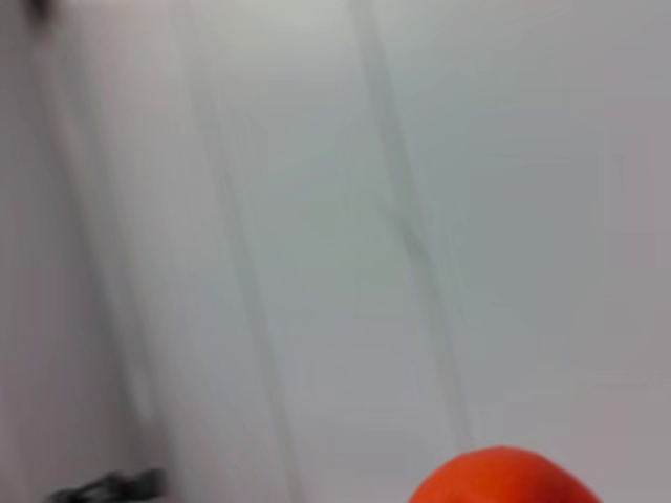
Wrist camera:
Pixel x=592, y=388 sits 34.5 cm from the camera.
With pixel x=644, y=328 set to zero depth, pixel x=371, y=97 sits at 10.9 cm.
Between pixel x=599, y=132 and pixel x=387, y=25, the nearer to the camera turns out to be pixel x=599, y=132.
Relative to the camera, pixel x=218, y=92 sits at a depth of 56.4 cm.
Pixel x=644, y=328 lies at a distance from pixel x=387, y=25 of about 23.6 cm.
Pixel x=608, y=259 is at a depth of 32.6 cm.
